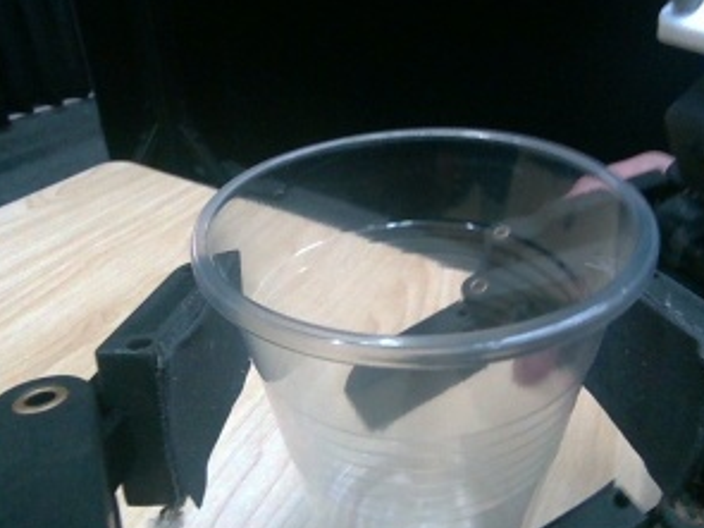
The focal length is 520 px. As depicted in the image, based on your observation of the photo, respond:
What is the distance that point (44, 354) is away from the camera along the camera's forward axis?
12.91 inches

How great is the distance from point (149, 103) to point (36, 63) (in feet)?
3.577

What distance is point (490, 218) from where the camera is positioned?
126 mm

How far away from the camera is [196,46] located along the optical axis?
4.036 feet

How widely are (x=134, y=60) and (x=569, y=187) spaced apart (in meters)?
1.417

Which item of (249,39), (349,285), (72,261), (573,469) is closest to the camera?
(349,285)

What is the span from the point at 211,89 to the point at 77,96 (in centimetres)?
130.7

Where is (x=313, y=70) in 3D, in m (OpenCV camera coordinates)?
(-0.077, -0.395, 1.067)

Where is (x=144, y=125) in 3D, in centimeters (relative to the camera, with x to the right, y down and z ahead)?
(-55.4, -36.9, 140.1)

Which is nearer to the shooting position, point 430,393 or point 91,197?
point 430,393

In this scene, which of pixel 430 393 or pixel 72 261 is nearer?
pixel 430 393

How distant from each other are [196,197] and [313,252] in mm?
412

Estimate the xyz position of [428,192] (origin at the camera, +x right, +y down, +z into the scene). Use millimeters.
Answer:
(19, -18, 129)

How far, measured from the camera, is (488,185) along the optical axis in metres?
0.121

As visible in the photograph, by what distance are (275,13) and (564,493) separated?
1.041 meters

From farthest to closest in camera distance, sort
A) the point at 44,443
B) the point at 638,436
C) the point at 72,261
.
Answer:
the point at 72,261, the point at 638,436, the point at 44,443

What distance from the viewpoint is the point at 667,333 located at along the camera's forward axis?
75 millimetres

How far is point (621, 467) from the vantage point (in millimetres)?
284

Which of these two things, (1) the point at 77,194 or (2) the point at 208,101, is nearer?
(1) the point at 77,194

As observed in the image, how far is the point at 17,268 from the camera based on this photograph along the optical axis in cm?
39.8

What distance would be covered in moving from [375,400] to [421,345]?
11 millimetres

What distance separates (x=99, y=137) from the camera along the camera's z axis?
2.002m

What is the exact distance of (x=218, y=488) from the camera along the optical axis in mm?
261
